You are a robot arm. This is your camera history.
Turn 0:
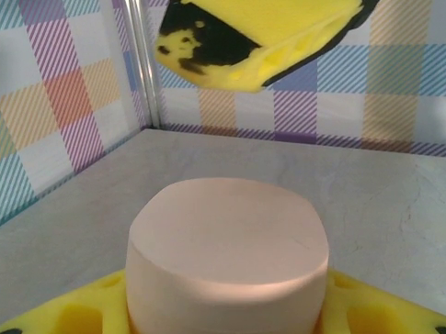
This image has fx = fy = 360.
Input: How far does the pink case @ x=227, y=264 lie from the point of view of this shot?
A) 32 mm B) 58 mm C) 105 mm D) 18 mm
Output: B
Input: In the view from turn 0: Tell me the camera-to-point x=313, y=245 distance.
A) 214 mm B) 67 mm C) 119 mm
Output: B
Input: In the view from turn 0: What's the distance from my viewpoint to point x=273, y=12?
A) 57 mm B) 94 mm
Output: B
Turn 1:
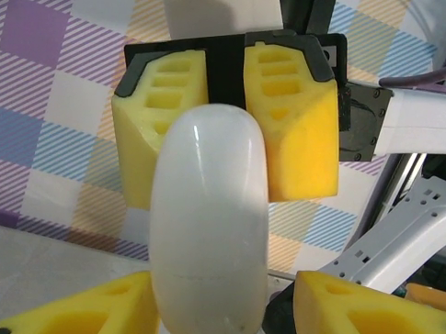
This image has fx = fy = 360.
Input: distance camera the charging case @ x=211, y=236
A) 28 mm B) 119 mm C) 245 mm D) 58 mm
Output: D
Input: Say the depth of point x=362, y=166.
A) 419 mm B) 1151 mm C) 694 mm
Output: C
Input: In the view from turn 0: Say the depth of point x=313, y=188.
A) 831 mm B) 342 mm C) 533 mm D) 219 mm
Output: C
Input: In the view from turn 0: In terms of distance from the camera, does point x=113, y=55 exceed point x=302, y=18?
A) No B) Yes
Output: B
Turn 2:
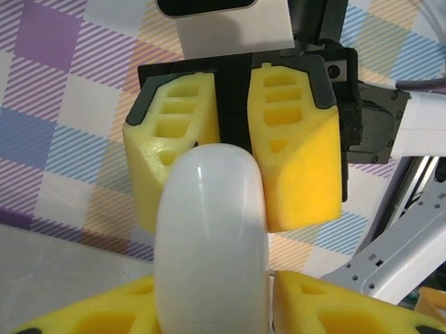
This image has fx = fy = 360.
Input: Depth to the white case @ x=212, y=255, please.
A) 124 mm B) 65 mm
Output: B
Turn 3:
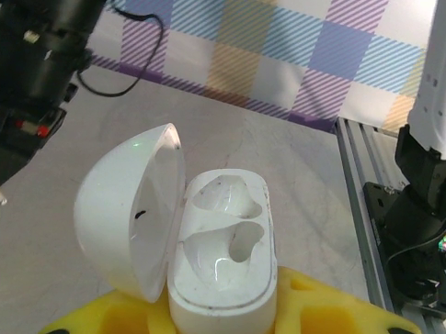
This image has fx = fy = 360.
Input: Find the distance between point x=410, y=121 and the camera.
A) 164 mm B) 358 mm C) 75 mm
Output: B
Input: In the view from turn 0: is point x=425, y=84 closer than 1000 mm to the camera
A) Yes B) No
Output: A
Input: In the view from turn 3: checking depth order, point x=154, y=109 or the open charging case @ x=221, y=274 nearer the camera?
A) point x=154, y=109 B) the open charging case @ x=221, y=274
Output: B
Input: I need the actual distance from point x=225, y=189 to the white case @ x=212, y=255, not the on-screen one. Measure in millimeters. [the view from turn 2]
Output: 13 mm
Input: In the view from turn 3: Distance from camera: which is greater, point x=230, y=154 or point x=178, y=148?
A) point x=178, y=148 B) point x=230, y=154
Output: B
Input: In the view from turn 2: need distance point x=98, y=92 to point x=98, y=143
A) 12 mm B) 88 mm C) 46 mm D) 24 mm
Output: B
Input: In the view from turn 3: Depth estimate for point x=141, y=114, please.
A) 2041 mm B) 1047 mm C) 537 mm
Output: C
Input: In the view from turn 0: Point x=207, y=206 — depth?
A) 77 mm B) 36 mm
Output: A
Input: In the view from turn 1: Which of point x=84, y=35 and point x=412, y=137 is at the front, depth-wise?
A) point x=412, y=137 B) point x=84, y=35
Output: A
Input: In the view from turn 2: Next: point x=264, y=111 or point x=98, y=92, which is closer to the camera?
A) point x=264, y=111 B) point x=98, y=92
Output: A
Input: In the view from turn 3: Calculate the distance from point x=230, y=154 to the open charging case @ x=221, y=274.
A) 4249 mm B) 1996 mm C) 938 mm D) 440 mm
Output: D
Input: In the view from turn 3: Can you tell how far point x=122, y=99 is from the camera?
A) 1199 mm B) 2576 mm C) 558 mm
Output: C
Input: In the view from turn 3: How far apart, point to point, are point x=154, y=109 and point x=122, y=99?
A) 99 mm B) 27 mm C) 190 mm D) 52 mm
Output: D
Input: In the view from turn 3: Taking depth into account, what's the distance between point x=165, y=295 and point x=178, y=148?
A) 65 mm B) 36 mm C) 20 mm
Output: B
